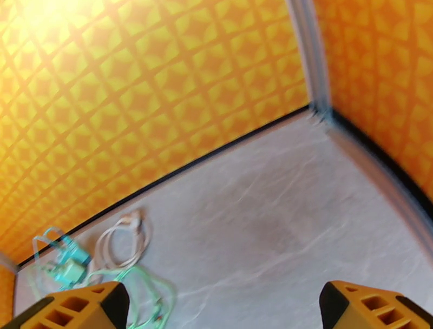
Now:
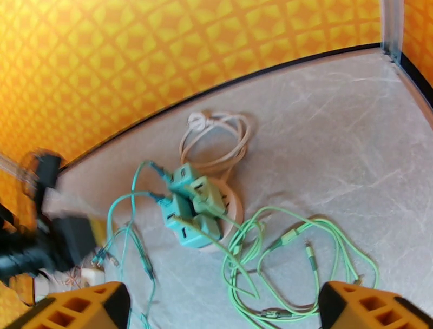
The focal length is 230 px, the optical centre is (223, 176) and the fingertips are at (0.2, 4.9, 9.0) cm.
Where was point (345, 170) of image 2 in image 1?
[273, 244]
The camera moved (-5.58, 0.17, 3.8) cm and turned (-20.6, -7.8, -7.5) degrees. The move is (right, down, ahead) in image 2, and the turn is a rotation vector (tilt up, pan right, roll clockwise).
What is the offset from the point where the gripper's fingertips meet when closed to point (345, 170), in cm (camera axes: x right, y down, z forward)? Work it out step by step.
Match in image 1: (273, 244)
Lens distortion: too large to triangulate
Depth by eye ≈ 27.5 cm
Right of the camera ≈ 16.4 cm
Down from the camera ≈ -0.8 cm
Offset = (right, down, depth) - fingertips = (16.4, -0.8, 27.5) - (0.2, 4.9, 9.0) = (16.2, -5.7, 18.5) cm
Between the fingers? no
